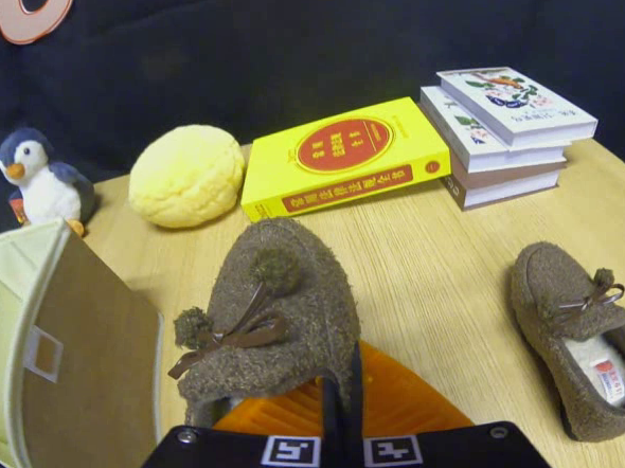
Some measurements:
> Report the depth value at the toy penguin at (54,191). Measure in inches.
About 16.4in.
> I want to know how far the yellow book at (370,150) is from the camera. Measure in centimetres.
The depth is 44.5cm.
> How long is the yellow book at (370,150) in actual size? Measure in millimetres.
266mm, roughly.
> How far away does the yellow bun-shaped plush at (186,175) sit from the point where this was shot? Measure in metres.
Close to 0.391m.
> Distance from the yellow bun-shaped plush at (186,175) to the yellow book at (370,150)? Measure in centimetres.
They're about 23.4cm apart.
